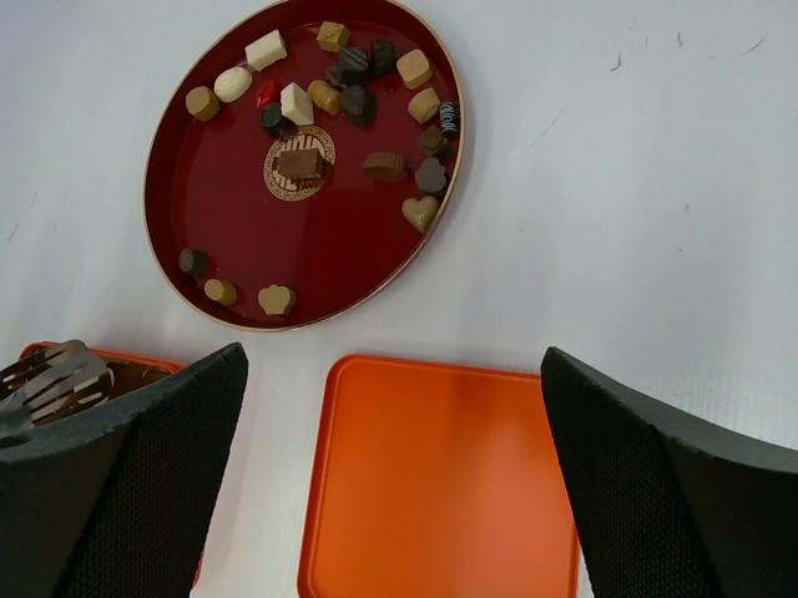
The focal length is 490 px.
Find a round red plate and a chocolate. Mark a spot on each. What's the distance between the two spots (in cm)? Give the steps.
Round red plate: at (333, 246), depth ≈ 39.5 cm
Chocolate: at (358, 102), depth ≈ 39.4 cm
Gap across the image ≈ 11.8 cm
Depth gap = 39.5 − 39.4 = 0.1 cm
Distance = √(gap across the image² + depth gap²) = √(11.8² + 0.1²) = 11.8 cm
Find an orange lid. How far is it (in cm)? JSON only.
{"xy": [439, 498], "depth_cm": 33.3}
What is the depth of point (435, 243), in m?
0.369
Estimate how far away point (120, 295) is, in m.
0.468
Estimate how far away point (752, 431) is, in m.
0.281
